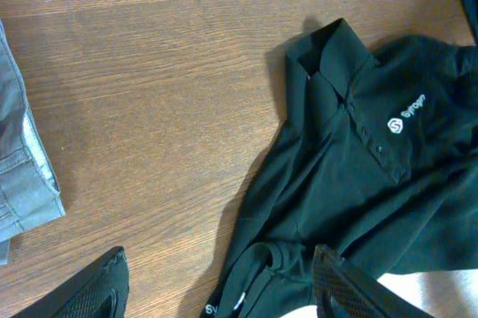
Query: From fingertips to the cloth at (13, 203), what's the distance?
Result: Estimated at 222 mm.
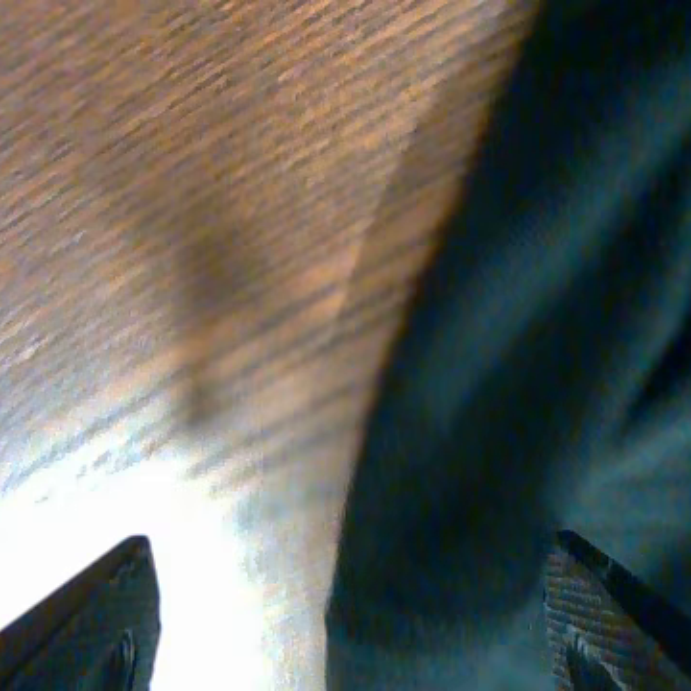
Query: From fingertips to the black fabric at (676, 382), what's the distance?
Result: Estimated at 65 mm.
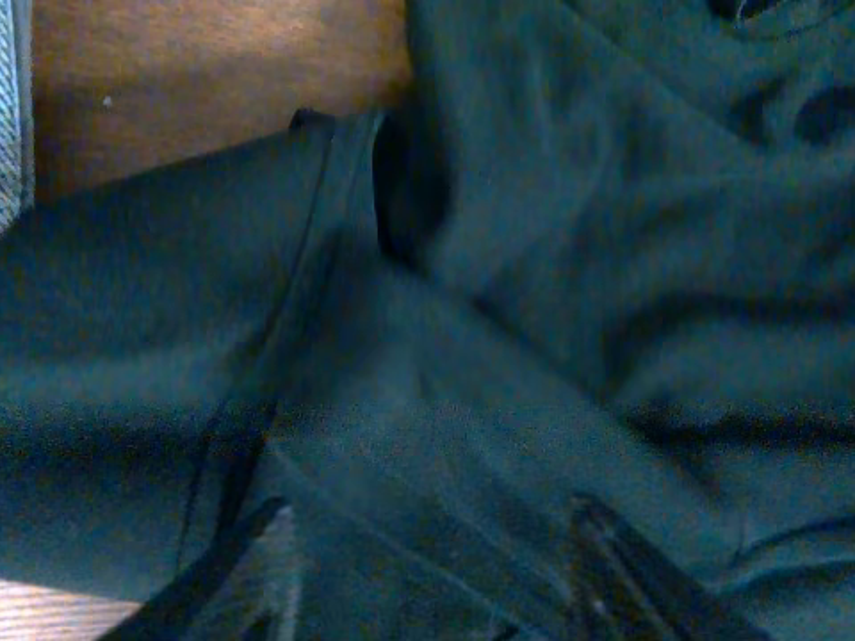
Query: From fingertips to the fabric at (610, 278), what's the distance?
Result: Estimated at 132 mm.
